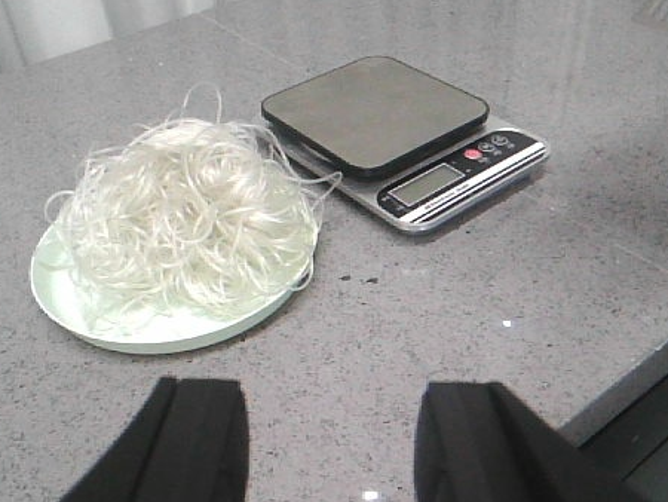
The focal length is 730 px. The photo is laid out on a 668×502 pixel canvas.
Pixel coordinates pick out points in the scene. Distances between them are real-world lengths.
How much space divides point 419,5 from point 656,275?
19.01 inches

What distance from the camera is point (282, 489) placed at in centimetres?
35.2

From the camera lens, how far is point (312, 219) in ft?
1.580

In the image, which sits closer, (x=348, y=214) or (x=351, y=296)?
(x=351, y=296)

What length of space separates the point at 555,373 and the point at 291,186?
7.96 inches

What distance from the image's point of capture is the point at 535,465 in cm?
8.8

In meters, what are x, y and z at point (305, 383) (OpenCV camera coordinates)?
(-0.016, 0.074, 0.402)

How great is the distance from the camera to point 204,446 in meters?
0.095

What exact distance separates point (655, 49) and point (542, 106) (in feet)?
0.519

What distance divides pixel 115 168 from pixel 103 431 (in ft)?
0.531

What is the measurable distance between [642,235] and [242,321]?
0.270m

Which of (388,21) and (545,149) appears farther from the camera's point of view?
(388,21)

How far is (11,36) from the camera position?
0.776 metres

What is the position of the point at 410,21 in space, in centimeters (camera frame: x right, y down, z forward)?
(8.2, -24.6, 78.7)

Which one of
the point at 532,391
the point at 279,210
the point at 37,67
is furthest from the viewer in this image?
the point at 37,67

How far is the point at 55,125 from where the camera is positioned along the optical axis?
656mm

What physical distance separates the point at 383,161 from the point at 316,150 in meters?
0.052

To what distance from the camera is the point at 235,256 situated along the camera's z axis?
431mm

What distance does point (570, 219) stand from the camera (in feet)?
1.643

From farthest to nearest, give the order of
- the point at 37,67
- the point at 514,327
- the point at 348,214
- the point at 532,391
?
the point at 37,67 > the point at 348,214 > the point at 514,327 > the point at 532,391

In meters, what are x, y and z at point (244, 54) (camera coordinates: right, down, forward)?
(-0.092, -0.201, 0.750)

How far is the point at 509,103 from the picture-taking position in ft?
2.080

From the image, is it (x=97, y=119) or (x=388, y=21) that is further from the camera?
(x=388, y=21)
